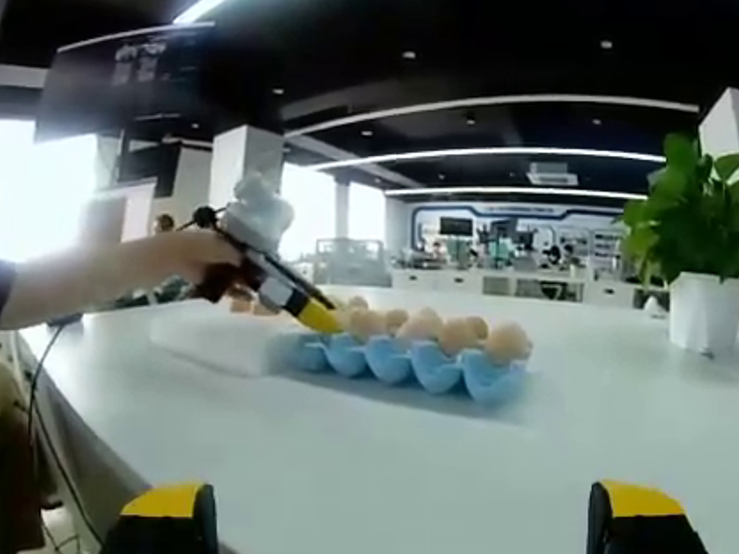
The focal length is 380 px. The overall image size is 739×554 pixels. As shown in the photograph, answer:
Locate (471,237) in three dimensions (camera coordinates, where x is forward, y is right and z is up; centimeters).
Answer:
(555.5, 154.6, 62.6)

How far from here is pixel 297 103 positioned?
12.748 ft

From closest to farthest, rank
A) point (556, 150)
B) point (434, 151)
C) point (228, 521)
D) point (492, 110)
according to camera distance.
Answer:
point (228, 521) → point (492, 110) → point (556, 150) → point (434, 151)

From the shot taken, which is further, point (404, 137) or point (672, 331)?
point (404, 137)

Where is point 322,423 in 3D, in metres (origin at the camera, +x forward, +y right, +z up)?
(0.268, -0.037, -0.110)

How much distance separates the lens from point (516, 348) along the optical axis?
32.9 cm

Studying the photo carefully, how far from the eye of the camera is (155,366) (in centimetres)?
38.6

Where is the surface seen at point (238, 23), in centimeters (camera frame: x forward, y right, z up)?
(236.5, -108.3, 203.4)

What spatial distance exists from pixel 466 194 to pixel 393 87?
8.298ft

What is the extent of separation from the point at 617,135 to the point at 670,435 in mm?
4959

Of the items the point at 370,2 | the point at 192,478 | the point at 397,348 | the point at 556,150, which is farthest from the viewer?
the point at 556,150

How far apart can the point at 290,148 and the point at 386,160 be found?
1.485 meters

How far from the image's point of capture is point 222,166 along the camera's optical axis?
4411 millimetres

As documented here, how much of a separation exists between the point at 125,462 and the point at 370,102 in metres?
4.235

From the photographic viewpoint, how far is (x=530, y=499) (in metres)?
0.160

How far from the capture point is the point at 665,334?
0.565 meters

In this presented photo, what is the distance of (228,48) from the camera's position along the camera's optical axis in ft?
8.797

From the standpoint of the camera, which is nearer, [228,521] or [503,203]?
[228,521]

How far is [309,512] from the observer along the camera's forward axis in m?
0.160

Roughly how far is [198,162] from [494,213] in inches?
177.18

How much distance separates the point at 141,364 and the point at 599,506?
1.525 feet

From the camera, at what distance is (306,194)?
563.2 centimetres

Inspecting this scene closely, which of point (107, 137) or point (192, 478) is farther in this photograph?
point (107, 137)
